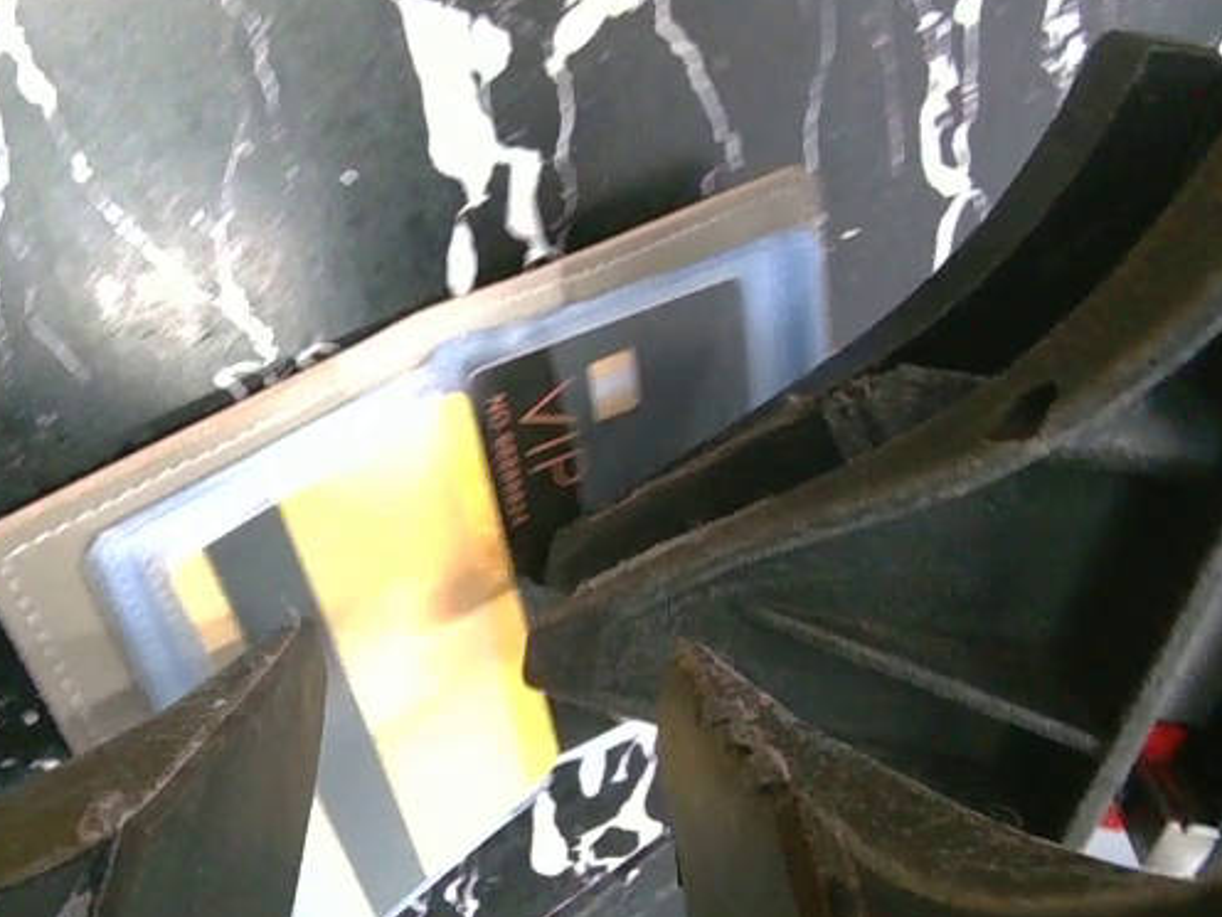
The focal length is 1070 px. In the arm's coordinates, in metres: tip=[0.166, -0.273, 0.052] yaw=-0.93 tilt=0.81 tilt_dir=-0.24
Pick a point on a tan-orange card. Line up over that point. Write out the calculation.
Tan-orange card: pixel (424, 595)
Going straight down, the gripper lands at: (368, 583)
Gap right in the image ~ 0.011 m
Gap up in the image ~ -0.004 m
Image right, in the arm's axes = (cos(yaw), sin(yaw)) = (cos(-0.93), sin(-0.93)) = (0.598, -0.802)
Image up, in the arm's axes = (-sin(yaw), cos(yaw)) = (0.802, 0.598)
Move = gap right * image right + gap up * image up = 0.011 * (0.598, -0.802) + (-0.004) * (0.802, 0.598) = (0.003, -0.011) m
New position = tip + move = (0.166, -0.273) + (0.003, -0.011) = (0.169, -0.284) m
Distance to move = sqrt(0.003**2 + (-0.011)**2) = 0.011 m
Already lined up (within 0.02 m)? 0.011 < 0.02, so yes
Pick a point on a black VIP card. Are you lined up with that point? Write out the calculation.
Black VIP card: pixel (656, 383)
Going straight down, the gripper lands at: (368, 583)
Gap right in the image ~ 0.060 m
Gap up in the image ~ 0.024 m
Image right, in the arm's axes = (cos(yaw), sin(yaw)) = (cos(-0.93), sin(-0.93)) = (0.598, -0.802)
Image up, in the arm's axes = (-sin(yaw), cos(yaw)) = (0.802, 0.598)
Move = gap right * image right + gap up * image up = 0.060 * (0.598, -0.802) + 0.024 * (0.802, 0.598) = (0.055, -0.034) m
New position = tip + move = (0.166, -0.273) + (0.055, -0.034) = (0.221, -0.307) m
Distance to move = sqrt(0.055**2 + (-0.034)**2) = 0.065 m
Lined up (within 0.02 m)? 0.065 >= 0.02, so no
